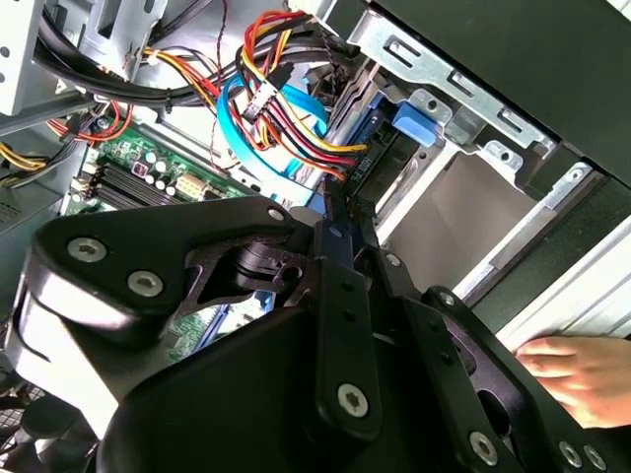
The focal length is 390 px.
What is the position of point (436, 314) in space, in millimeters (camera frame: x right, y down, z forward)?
(31, 21, 100)

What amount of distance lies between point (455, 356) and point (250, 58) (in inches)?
4.79

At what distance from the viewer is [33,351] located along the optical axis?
0.074 meters

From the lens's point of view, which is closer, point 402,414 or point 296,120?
point 402,414

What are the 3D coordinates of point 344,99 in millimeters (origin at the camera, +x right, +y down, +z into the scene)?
(18, -79, 228)

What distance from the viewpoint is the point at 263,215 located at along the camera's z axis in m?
0.109

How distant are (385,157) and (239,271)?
0.083 m

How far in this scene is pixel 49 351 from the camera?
7.1 cm

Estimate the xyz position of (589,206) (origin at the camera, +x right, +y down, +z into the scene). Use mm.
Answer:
(102, -10, 143)

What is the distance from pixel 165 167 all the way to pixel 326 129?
153 mm

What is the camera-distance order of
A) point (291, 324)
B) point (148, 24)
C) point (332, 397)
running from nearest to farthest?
point (332, 397) < point (291, 324) < point (148, 24)

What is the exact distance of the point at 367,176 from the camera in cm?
16.1

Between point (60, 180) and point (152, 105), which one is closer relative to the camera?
point (152, 105)

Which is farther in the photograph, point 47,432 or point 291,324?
point 47,432

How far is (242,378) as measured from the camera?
0.067 metres

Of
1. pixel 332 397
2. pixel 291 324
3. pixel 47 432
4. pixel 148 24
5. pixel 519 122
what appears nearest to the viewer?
pixel 332 397

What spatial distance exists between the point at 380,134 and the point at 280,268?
0.075 meters

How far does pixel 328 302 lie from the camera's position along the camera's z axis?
0.279ft

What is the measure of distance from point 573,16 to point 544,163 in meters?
0.048

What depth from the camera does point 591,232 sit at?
14.7cm

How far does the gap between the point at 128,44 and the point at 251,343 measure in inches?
9.04

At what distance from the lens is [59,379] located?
0.072 m

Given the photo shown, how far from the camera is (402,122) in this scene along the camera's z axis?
0.145 meters
